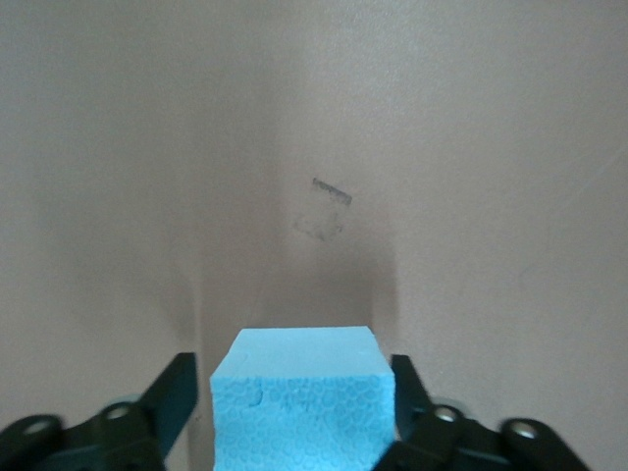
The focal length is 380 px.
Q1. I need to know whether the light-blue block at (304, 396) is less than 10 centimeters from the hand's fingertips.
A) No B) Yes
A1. B) Yes

